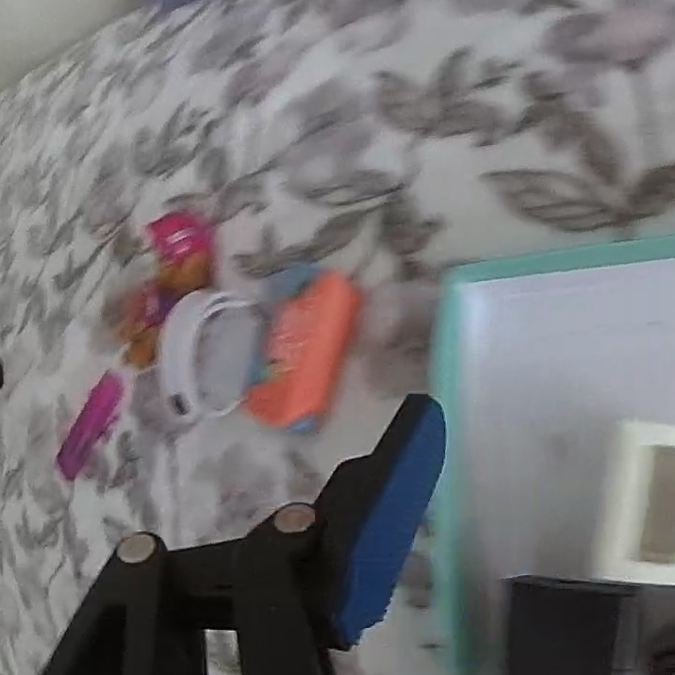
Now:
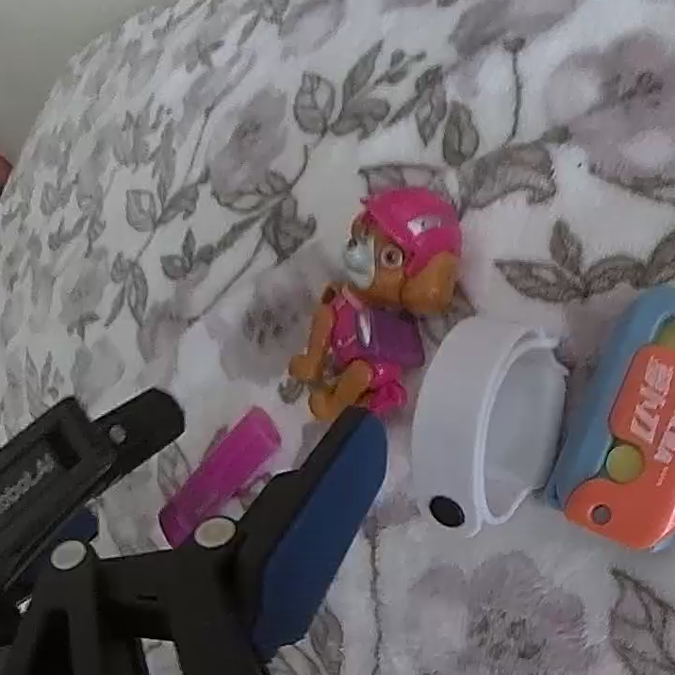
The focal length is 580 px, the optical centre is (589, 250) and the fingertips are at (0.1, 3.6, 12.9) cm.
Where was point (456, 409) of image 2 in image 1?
[175, 345]
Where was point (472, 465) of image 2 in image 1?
[182, 372]
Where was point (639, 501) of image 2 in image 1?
[277, 395]
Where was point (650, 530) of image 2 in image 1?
[281, 414]
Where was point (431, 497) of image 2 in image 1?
[169, 396]
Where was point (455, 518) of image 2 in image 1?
[182, 409]
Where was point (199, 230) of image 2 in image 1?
[76, 253]
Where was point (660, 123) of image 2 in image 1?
[327, 149]
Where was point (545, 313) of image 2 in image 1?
[253, 286]
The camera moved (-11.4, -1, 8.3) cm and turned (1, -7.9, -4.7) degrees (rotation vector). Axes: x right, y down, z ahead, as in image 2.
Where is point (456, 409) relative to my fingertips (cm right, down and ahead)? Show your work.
In image 1: (175, 345)
Lens distortion: too large to triangulate
Depth by eye ≈ 13.2 cm
Right of the camera ≈ -3.1 cm
Down from the camera ≈ 3.8 cm
From the fingertips = (right, down, depth) - fingertips = (-3.1, 3.8, 13.2) - (0.1, 3.6, 12.9) = (-3.2, 0.2, 0.3) cm
Between the fingers? maybe
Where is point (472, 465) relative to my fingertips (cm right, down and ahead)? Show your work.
In image 1: (182, 372)
Lens distortion: too large to triangulate
Depth by eye ≈ 12.8 cm
Right of the camera ≈ -2.7 cm
Down from the camera ≈ 5.0 cm
From the fingertips = (right, down, depth) - fingertips = (-2.7, 5.0, 12.8) - (0.1, 3.6, 12.9) = (-2.8, 1.4, -0.1) cm
Between the fingers? maybe
